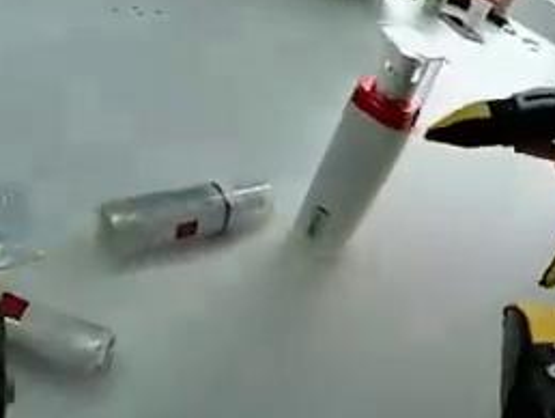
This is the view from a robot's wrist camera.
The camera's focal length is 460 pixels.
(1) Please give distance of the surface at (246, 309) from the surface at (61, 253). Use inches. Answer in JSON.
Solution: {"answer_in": 4.8}
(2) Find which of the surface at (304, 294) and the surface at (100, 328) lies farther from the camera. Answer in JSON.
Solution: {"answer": "surface at (304, 294)"}
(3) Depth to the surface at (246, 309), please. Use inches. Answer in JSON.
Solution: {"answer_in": 11.1}
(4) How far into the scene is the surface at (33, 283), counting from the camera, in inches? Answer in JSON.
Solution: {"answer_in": 9.4}
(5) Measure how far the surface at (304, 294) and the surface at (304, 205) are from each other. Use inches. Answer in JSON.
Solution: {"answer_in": 2.5}
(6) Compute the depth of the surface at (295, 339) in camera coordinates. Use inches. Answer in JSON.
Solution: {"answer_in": 10.9}
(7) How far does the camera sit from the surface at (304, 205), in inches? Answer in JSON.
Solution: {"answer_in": 12.6}
